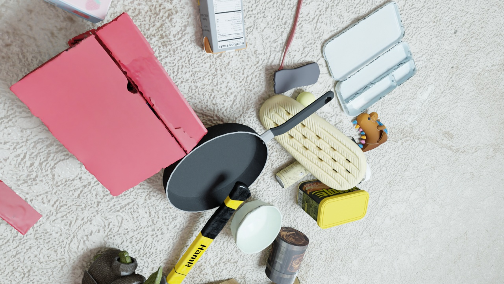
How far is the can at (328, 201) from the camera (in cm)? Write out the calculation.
Edge pixels: (296, 199), (366, 212)
True size across the line of sight ≈ 16.3 cm
Size in the image = √((366 - 296)² + (212 - 199)²) = 71 px
Focal length ≈ 360 px
Depth = focal length × true size / size in the image = 360 × 16.3 / 71 = 82.6 cm
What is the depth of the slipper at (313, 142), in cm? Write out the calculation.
Edge pixels: (263, 103), (361, 181)
True size across the line of sight ≈ 25.9 cm
Size in the image = √((361 - 263)² + (181 - 103)²) = 125 px
Depth = focal length × true size / size in the image = 360 × 25.9 / 125 = 74.6 cm
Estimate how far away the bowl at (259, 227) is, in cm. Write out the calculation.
Edge pixels: (256, 200), (256, 253)
True size across the line of sight ≈ 11.4 cm
Size in the image = 253 - 200 = 53 px
Depth = focal length × true size / size in the image = 360 × 11.4 / 53 = 77.4 cm
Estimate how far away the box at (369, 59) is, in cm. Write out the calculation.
Edge pixels: (392, 1), (347, 114)
True size across the line of sight ≈ 26.7 cm
Size in the image = √((392 - 347)² + (114 - 1)²) = 122 px
Depth = focal length × true size / size in the image = 360 × 26.7 / 122 = 78.8 cm
